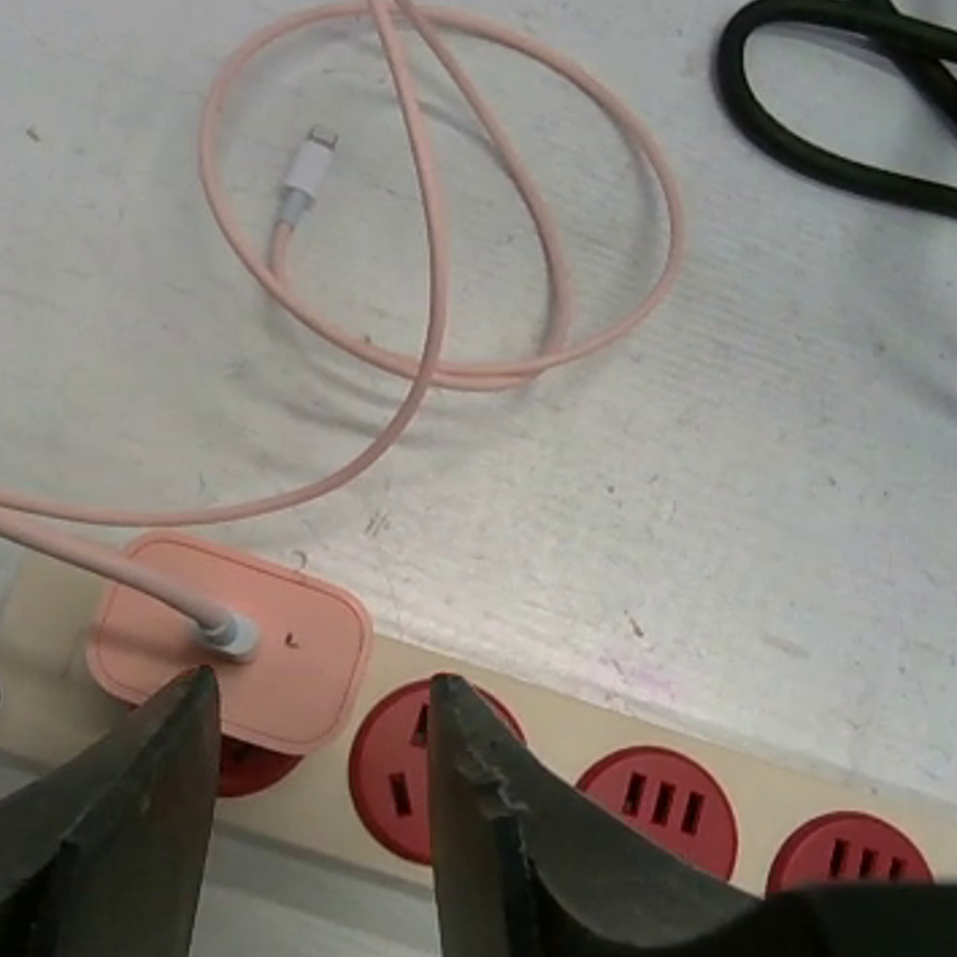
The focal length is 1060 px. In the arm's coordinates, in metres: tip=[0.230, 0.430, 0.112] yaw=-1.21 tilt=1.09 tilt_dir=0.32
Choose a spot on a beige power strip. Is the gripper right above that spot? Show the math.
Beige power strip: at (55, 644)
Where the gripper would land: (318, 708)
Error right in the picture ≈ -0.051 m
Error up in the picture ≈ 0.015 m
Picture right, in the arm's axes = (cos(yaw), sin(yaw)) = (cos(-1.21), sin(-1.21)) = (0.353, -0.936)
Picture up, in the arm's axes = (-sin(yaw), cos(yaw)) = (0.936, 0.353)
Move = error right * picture right + error up * picture up = -0.051 * (0.353, -0.936) + 0.015 * (0.936, 0.353) = (-0.004, 0.053) m
New position = tip + move = (0.230, 0.430) + (-0.004, 0.053) = (0.226, 0.483) m
Distance to move = sqrt((-0.004)^2 + 0.053^2) = 0.053 m
Lined up (within 0.02 m)? 0.053 >= 0.02, so no
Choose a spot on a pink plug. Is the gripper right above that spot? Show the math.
Pink plug: at (233, 652)
Where the gripper would land: (318, 708)
Error right in the picture ≈ -0.013 m
Error up in the picture ≈ 0.007 m
Picture right, in the arm's axes = (cos(yaw), sin(yaw)) = (cos(-1.21), sin(-1.21)) = (0.353, -0.936)
Picture up, in the arm's axes = (-sin(yaw), cos(yaw)) = (0.936, 0.353)
Move = error right * picture right + error up * picture up = -0.013 * (0.353, -0.936) + 0.007 * (0.936, 0.353) = (0.002, 0.015) m
New position = tip + move = (0.230, 0.430) + (0.002, 0.015) = (0.232, 0.445) m
Distance to move = sqrt(0.002^2 + 0.015^2) = 0.015 m
Lined up (within 0.02 m)? 0.015 < 0.02, so yes
